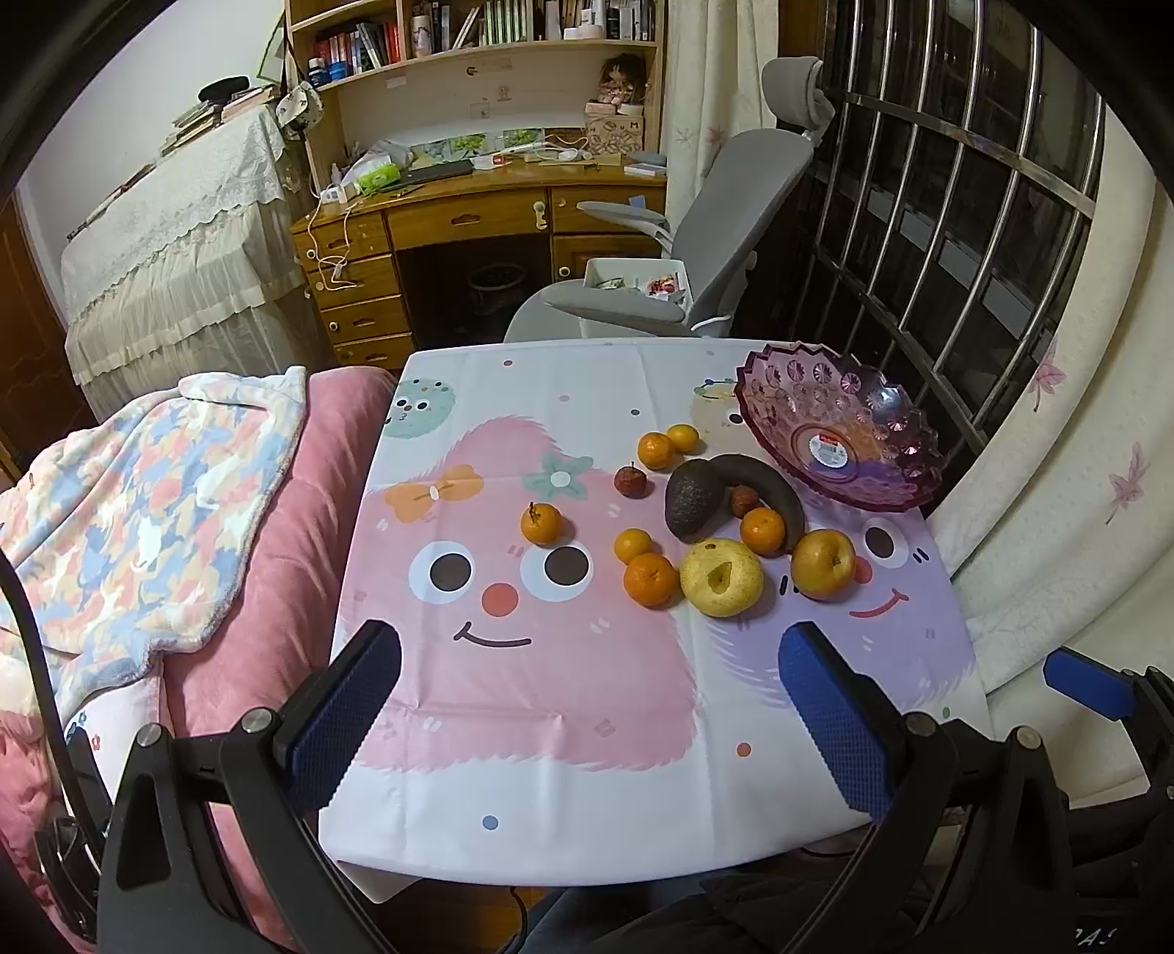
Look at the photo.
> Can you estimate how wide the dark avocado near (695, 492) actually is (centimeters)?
The dark avocado near (695, 492): about 7.2cm.
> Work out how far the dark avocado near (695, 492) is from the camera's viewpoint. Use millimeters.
Estimated at 413mm.
